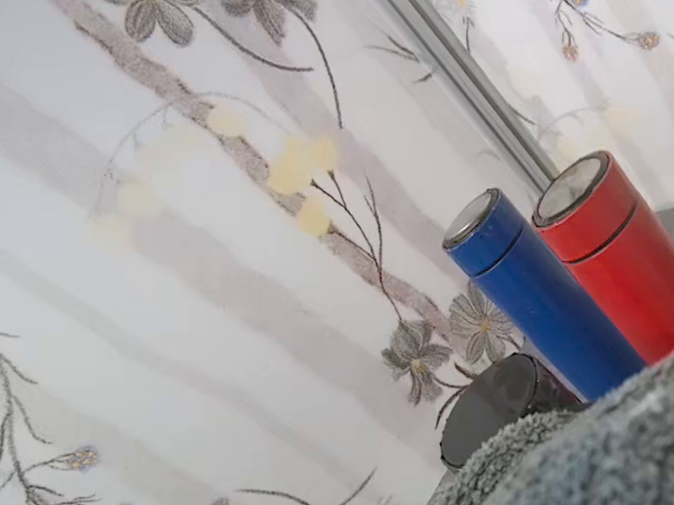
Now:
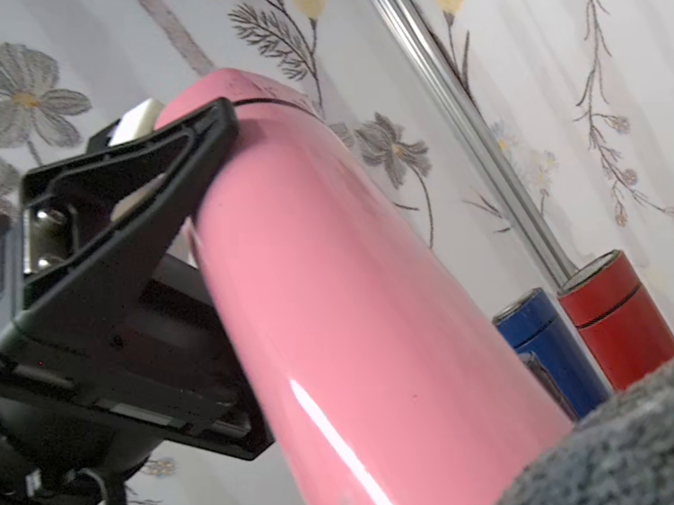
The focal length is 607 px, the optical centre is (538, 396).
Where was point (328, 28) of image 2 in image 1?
out of view
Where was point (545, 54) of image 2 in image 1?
out of view
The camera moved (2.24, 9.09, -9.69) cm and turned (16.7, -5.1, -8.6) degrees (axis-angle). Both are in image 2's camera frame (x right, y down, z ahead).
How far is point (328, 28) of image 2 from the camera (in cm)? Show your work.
Same point in image 1: out of view, so can't triangulate
Estimated depth ≈ 81.8 cm
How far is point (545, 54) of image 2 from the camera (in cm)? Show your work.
Same point in image 1: out of view, so can't triangulate
Estimated depth ≈ 77.2 cm
